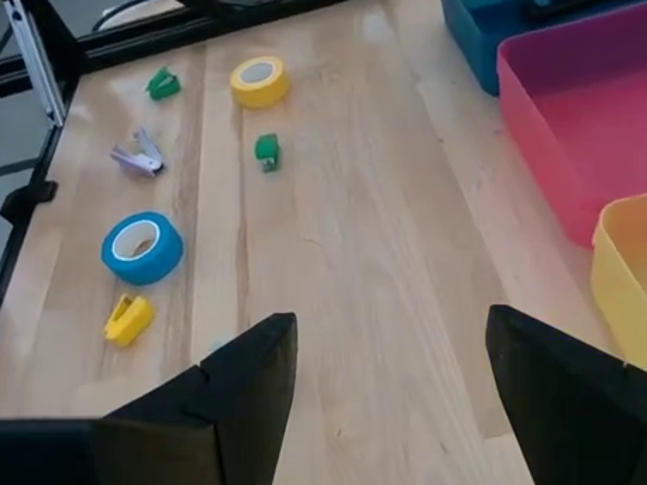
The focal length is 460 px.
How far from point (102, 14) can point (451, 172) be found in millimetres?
664

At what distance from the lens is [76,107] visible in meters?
0.596

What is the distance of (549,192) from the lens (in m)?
0.328

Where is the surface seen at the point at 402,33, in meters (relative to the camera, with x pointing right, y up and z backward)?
(0.094, 0.248, -0.533)

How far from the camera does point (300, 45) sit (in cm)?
56.5

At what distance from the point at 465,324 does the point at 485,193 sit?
0.120 meters

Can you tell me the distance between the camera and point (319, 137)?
45.4 cm

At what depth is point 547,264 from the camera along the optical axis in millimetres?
315

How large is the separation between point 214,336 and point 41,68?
1.455 feet

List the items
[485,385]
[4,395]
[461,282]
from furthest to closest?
1. [4,395]
2. [461,282]
3. [485,385]

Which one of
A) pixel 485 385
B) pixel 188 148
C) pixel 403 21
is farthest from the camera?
pixel 403 21

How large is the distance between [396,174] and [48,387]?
1.069 feet

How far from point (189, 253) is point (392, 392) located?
214mm

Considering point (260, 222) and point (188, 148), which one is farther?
point (188, 148)

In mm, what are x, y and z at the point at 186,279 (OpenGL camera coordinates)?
(-113, -31, -383)

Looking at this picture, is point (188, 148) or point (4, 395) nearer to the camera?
point (4, 395)

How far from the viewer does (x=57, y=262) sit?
0.432 metres

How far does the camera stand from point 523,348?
0.276ft

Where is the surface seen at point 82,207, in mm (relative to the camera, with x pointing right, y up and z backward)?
(-243, 35, -471)

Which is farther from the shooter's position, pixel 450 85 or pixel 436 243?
pixel 450 85

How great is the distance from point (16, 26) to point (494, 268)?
60.8 cm

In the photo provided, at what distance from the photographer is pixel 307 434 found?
28.5 centimetres

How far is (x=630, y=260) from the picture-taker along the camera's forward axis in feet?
0.956
